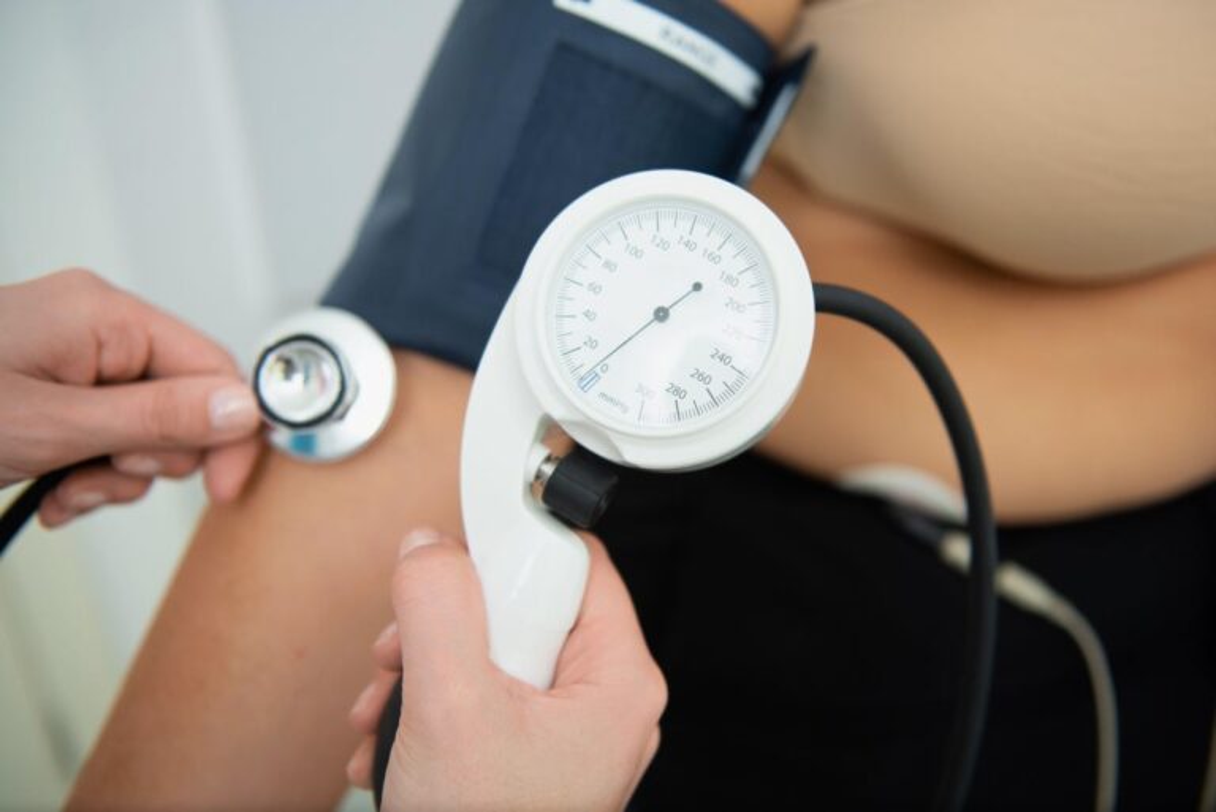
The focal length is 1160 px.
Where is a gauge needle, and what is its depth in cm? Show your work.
Pixel: (654, 317)
Endpoints: (580, 379), (700, 284)
Span in the image = √((700 - 580)² + (379 - 284)²) = 153 px
Physical span ≈ 3.4 cm
Distance = focal length × physical span / span in the image = 1160 × 3.4 / 153 = 25.8 cm
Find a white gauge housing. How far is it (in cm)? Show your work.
Pixel: (627, 364)
Endpoints: (490, 654), (737, 189)
Span in the image = √((737 - 490)² + (654 - 189)²) = 527 px
Physical span ≈ 11.7 cm
Distance = focal length × physical span / span in the image = 1160 × 11.7 / 527 = 25.8 cm
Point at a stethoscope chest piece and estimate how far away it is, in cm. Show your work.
Pixel: (323, 385)
Endpoints: (319, 461), (328, 307)
Span in the image = √((328 - 319)² + (461 - 307)²) = 154 px
Physical span ≈ 4.1 cm
Distance = focal length × physical span / span in the image = 1160 × 4.1 / 154 = 30.9 cm
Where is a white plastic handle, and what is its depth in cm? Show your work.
Pixel: (515, 518)
Endpoints: (509, 299), (540, 686)
Span in the image = √((540 - 509)² + (686 - 299)²) = 388 px
Physical span ≈ 8.8 cm
Distance = focal length × physical span / span in the image = 1160 × 8.8 / 388 = 26.3 cm
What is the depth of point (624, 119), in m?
0.287
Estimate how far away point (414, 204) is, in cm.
29.7
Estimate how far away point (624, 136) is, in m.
0.288
